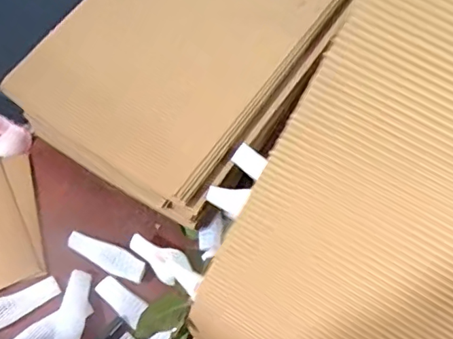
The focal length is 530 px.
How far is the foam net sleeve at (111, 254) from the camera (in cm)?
52.0
